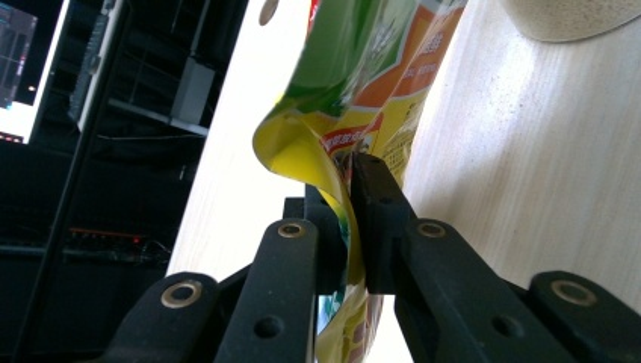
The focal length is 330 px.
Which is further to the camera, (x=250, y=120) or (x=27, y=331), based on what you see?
(x=27, y=331)

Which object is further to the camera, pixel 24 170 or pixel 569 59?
pixel 24 170

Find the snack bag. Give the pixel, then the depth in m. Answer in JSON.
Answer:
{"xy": [356, 83], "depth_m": 0.081}

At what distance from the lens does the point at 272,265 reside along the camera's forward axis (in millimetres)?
65

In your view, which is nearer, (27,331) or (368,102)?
(368,102)

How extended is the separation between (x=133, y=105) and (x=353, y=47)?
1670mm

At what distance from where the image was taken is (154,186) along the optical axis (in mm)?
1674

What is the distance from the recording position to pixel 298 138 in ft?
0.251

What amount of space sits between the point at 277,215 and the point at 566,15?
26.4 centimetres

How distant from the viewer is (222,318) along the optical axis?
6.3 cm

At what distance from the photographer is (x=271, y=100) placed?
393mm

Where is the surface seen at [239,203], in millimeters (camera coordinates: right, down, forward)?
(-96, 27, 397)

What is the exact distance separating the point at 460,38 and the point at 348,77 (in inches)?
7.19

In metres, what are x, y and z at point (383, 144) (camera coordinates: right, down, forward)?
(0.025, -0.014, 0.127)

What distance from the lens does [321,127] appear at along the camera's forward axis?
0.082 metres

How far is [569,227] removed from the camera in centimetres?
15.3

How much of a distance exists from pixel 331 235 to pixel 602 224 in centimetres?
13.7

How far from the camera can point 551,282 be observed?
61 millimetres
